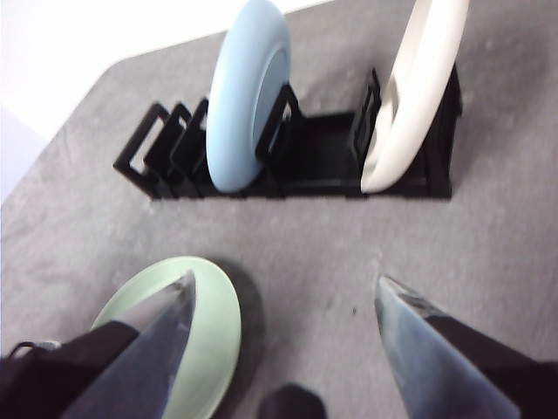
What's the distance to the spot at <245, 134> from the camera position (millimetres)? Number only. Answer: 354
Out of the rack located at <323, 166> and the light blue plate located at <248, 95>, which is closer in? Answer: light blue plate
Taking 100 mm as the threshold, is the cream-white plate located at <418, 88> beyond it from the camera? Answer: yes
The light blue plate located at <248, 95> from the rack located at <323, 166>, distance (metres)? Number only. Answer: 0.141
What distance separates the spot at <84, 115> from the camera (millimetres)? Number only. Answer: 862
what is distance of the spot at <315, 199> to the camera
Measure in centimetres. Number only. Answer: 42.9
